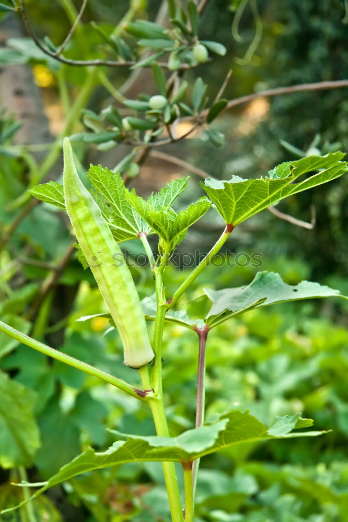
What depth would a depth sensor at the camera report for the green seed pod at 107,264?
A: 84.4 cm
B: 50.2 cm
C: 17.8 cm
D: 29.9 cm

B

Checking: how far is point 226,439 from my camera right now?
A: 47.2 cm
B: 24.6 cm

A

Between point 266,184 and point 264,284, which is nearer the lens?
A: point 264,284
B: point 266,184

B

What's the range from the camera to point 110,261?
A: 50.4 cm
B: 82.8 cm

A

